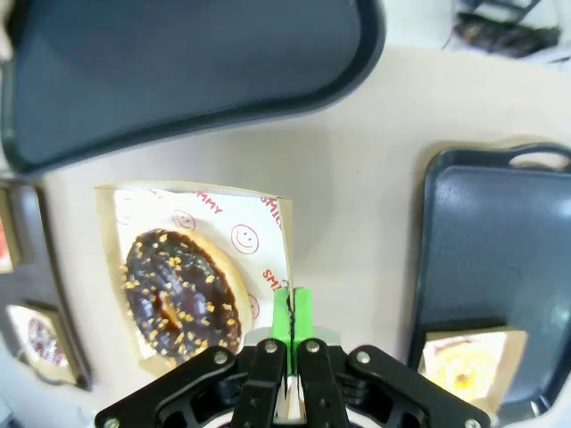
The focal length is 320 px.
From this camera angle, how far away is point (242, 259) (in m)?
0.160

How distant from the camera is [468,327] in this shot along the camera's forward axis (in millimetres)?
328

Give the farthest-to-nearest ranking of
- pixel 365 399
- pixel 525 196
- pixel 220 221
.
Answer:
pixel 525 196 > pixel 220 221 > pixel 365 399

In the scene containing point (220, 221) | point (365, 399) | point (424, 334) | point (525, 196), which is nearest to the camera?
point (365, 399)

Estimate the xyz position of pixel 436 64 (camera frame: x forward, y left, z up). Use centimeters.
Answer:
(27.1, -14.9, 15.6)

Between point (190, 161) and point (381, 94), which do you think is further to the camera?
point (190, 161)

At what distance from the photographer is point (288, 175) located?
322 millimetres

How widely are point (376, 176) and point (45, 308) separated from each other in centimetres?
55.5

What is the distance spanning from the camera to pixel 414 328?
13.18 inches

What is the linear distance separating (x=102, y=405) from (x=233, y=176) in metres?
0.532

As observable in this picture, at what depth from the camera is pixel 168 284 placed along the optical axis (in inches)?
6.23

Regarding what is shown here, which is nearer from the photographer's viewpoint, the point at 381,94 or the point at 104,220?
the point at 104,220

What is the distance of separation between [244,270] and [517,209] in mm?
300

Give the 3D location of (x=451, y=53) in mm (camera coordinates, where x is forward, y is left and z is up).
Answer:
(264, -166, 170)

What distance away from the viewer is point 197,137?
0.326 m

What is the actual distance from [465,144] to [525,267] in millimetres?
163

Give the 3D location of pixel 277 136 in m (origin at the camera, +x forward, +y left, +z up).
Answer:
(0.314, 0.009, 0.085)

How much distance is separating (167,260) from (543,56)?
1.354ft

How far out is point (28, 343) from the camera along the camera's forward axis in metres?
0.431

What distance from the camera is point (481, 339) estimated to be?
304 mm

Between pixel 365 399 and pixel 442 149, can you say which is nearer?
pixel 365 399

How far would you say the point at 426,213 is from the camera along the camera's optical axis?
0.296 m

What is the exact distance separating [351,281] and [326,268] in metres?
0.030
